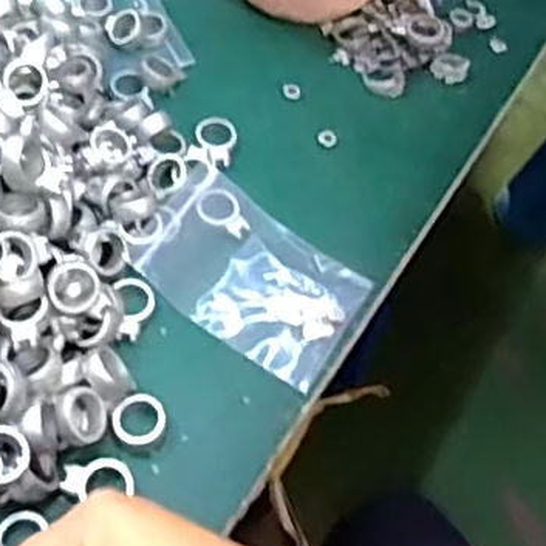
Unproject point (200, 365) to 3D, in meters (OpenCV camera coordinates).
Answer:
(-0.039, 0.048, 0.461)

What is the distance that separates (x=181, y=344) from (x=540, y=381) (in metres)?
0.94

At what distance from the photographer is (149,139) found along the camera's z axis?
1.695 feet

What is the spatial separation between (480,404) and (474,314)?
0.403ft

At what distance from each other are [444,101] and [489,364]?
2.542 ft

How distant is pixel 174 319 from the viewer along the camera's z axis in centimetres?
46.8

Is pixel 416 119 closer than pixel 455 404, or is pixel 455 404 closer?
pixel 416 119

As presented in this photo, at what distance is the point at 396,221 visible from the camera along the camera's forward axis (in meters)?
0.52

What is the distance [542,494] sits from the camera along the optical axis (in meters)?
1.27

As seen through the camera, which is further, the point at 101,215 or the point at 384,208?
the point at 384,208

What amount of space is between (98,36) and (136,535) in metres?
0.36

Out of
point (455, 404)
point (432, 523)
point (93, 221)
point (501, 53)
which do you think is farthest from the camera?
point (455, 404)

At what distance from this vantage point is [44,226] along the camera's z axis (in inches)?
17.06

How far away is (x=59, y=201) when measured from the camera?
0.43m

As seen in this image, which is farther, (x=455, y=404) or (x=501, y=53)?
(x=455, y=404)

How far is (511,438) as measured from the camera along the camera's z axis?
1284 mm

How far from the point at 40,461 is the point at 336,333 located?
0.17 metres

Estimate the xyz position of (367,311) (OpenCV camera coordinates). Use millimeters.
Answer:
(50, 20, 490)

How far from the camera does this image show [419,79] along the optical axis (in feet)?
1.93

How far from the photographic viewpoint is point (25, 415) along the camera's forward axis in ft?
1.29

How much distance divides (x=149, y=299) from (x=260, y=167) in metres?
0.12

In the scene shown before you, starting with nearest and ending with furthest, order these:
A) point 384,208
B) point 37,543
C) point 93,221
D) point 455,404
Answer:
point 37,543 < point 93,221 < point 384,208 < point 455,404

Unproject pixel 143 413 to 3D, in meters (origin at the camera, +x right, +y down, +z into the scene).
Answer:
(-0.065, 0.069, 0.437)
